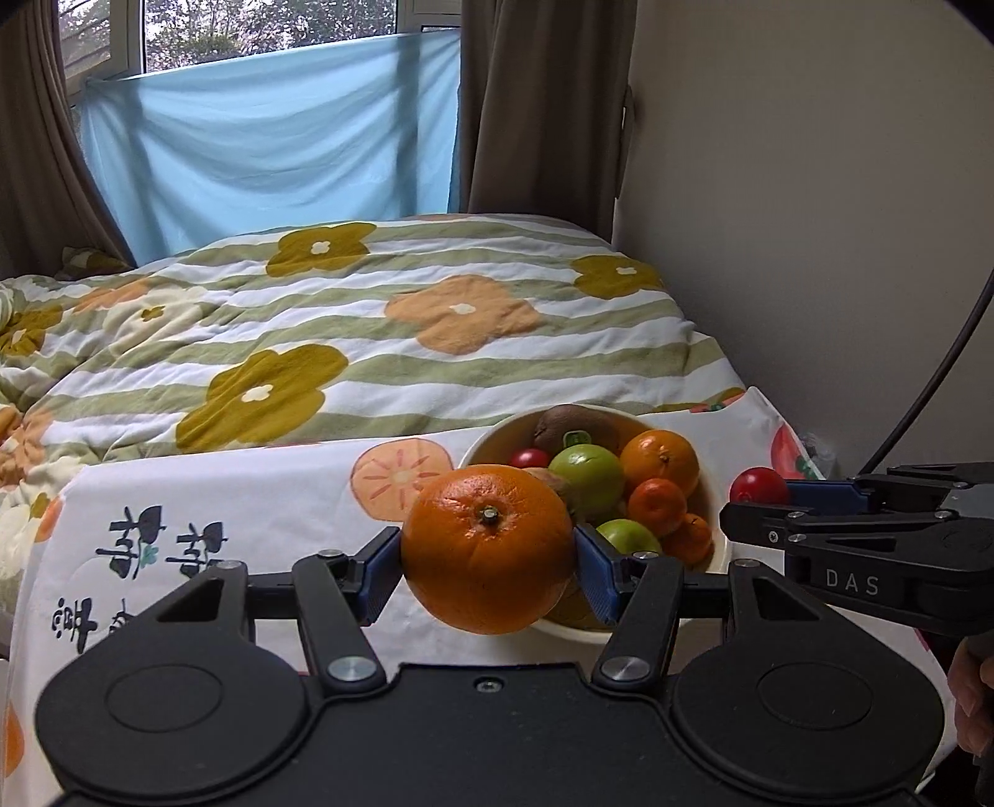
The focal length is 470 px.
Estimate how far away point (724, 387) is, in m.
0.706
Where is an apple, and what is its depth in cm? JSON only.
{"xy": [626, 533], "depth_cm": 26.2}
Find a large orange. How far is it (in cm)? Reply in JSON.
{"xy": [488, 556], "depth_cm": 12.3}
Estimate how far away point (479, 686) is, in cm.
6.1
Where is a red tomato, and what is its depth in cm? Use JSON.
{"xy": [761, 486], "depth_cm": 18.7}
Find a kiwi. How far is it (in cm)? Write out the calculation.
Position in the image: (567, 424)
Endpoints: (535, 431), (615, 427)
Size in pixels = sqrt((615 - 535)**2 + (431 - 427)**2) = 80 px
True size ~ 6.3 cm
Distance = focal length * true size / size in pixels = 470 * 6.3 / 80 = 37.0 cm
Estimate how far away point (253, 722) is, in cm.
4.6
